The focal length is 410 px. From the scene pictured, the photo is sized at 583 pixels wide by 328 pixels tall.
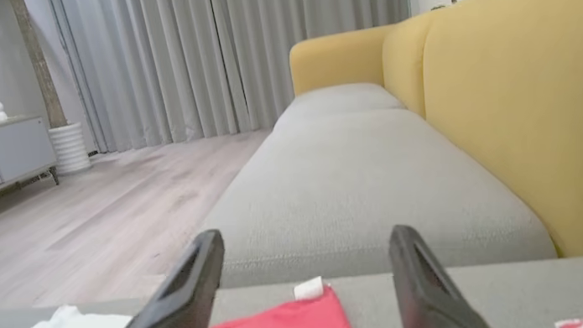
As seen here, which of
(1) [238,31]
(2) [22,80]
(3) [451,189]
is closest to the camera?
(3) [451,189]

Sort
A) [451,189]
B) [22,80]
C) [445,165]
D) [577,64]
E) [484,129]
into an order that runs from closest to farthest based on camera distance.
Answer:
1. [577,64]
2. [451,189]
3. [445,165]
4. [484,129]
5. [22,80]

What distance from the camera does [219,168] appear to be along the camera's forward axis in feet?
8.569

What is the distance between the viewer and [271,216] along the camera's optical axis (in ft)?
2.134

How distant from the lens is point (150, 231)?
1.691m

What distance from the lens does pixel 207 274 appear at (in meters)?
0.093

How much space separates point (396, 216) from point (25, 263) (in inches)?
62.49

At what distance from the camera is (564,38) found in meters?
0.542

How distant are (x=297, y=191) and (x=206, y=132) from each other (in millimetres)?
3212

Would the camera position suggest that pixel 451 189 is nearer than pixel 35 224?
Yes

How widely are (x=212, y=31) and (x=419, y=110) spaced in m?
2.484

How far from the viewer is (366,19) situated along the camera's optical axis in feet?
11.449

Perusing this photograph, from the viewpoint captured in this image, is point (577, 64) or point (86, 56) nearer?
point (577, 64)

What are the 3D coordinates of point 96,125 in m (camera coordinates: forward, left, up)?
(3.883, 1.784, 0.347)

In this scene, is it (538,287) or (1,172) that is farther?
(1,172)

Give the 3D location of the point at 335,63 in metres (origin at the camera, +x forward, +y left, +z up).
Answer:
(2.743, -0.287, 0.642)

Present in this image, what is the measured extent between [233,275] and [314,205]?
17.1 centimetres

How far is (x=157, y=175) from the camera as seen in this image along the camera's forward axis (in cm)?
266.3

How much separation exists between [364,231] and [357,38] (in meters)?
2.327

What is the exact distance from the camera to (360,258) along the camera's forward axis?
0.544m

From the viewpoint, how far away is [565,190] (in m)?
0.542

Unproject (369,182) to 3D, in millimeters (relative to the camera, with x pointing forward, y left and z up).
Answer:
(709, -134, -32)

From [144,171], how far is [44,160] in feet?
2.072
